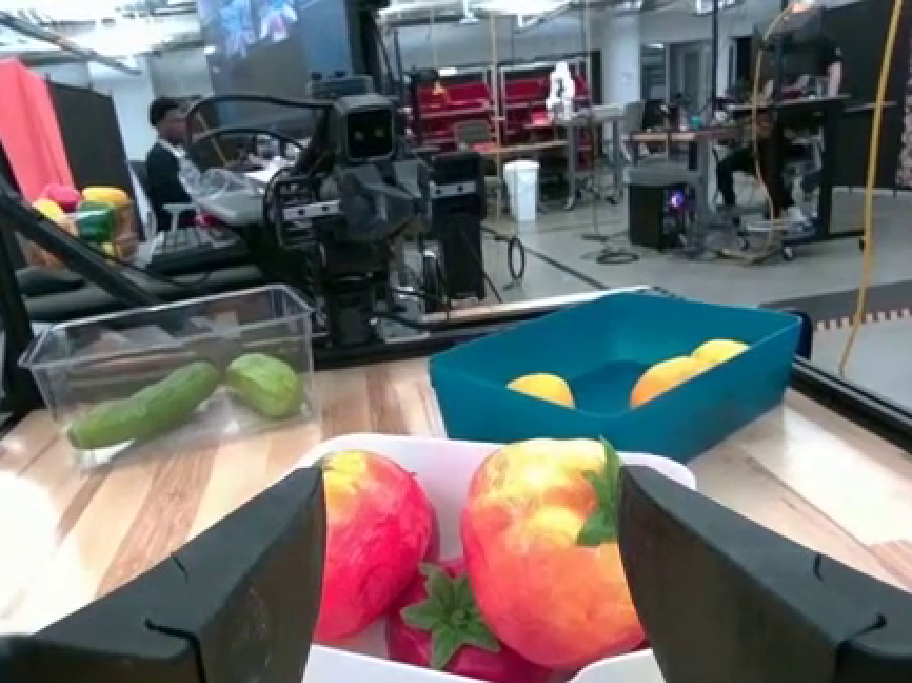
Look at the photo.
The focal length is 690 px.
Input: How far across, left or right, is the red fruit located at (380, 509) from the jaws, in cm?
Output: 2 cm to the left
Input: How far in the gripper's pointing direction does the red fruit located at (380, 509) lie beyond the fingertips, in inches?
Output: Roughly 7 in
